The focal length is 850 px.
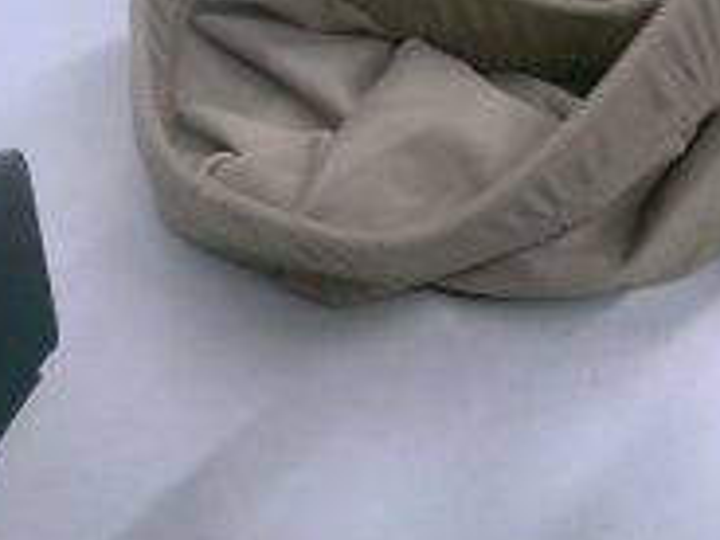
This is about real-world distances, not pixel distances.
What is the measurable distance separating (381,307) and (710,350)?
0.190 ft

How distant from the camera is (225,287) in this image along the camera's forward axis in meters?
0.14

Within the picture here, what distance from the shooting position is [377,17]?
16.5cm

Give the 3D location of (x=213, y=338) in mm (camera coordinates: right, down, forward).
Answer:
(-23, 11, 134)

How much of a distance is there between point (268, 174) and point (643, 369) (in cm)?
7.0

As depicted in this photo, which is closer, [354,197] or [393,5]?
[354,197]

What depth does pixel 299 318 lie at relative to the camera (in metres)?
0.14

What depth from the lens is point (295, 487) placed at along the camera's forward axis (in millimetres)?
122

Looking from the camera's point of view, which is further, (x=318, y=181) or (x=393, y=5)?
(x=393, y=5)

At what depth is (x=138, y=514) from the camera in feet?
0.38

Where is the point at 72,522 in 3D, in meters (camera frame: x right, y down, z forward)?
(-0.038, 0.033, 0.115)

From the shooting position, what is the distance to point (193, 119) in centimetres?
15.3

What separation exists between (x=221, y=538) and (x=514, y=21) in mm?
101

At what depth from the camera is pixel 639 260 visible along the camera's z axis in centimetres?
14.4

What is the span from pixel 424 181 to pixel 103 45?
0.244 ft

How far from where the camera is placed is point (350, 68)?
0.16 m

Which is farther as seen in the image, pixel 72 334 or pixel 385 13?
pixel 385 13
